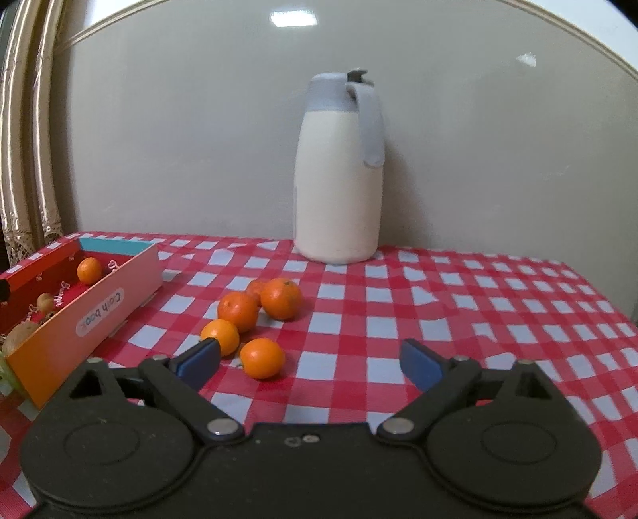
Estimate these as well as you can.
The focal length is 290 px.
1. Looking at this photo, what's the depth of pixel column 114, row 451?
4.1 cm
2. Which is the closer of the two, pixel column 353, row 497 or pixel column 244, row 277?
Pixel column 353, row 497
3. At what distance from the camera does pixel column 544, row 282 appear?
36.8 cm
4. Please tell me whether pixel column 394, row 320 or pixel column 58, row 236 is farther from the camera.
Pixel column 58, row 236
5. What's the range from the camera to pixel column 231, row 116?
46.9 cm
